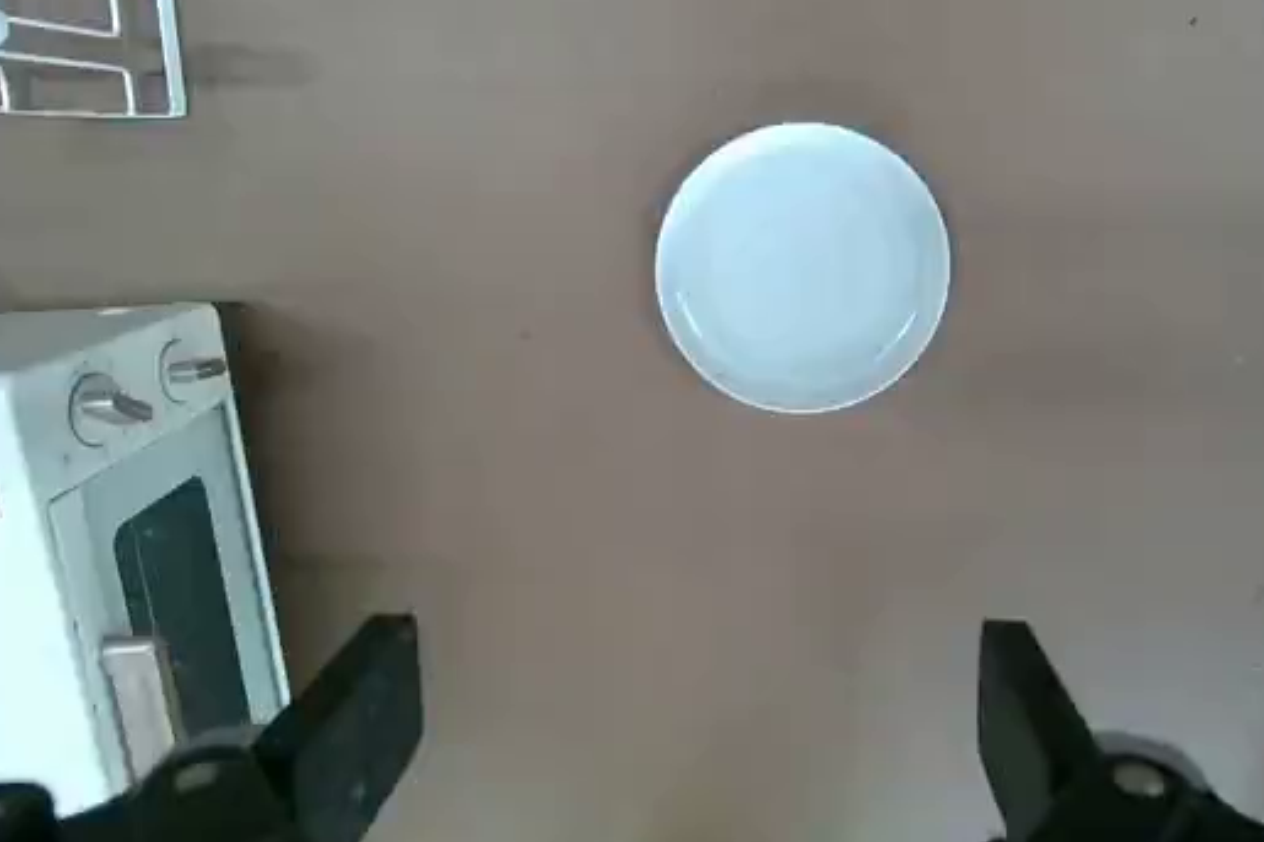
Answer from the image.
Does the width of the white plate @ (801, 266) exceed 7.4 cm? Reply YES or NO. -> YES.
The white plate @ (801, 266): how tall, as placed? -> Around 1.6 cm.
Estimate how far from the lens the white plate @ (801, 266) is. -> Around 60.6 cm.
